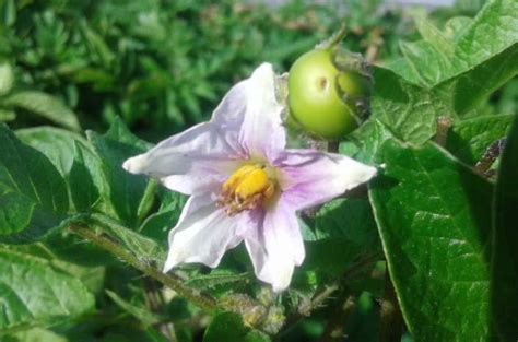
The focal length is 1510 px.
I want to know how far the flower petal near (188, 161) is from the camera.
21.3 cm.
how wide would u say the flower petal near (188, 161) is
0.9 cm.
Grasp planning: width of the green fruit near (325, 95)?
1.2 cm.
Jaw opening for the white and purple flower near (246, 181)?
3.5 cm.
